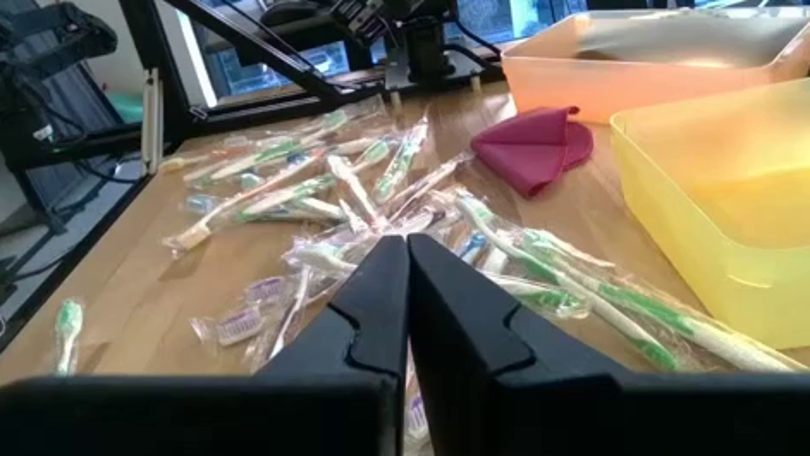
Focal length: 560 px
Q: For the magenta cloth seen at (539, 143), the stationary target, which direction must the yellow bin seen at (759, 167) be moved horizontally in the image?
A: right B: left
A: B
Q: If the gripper moves 5 inches forward, will its fingertips overshoot the yellow bin seen at (759, 167)?
A: No B: Yes
A: A
